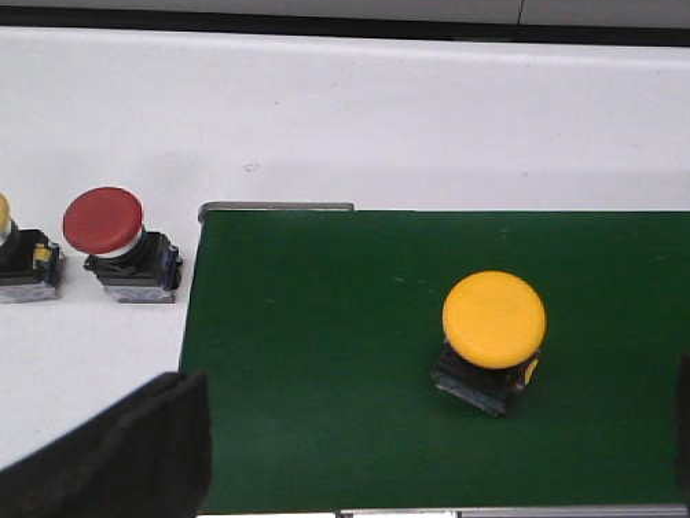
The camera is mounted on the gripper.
(1) Suppose a haze effect is added that grows stronger toward the bottom of the picture; which of the yellow button at (492, 311) or the red button at (105, 219) looks hazier?
Solution: The yellow button.
(2) Reading the image from left to right, which do you come to first, the yellow button at (492, 311) or the red button at (105, 219)?
Solution: The red button.
(3) To move the red button at (105, 219) farther from the middle of the picture, which way would it have to go, right or left?
Solution: Left.
(4) If objects in the photo were listed from top to bottom, which of the yellow button at (492, 311) or the red button at (105, 219) would come later?
Solution: The yellow button.
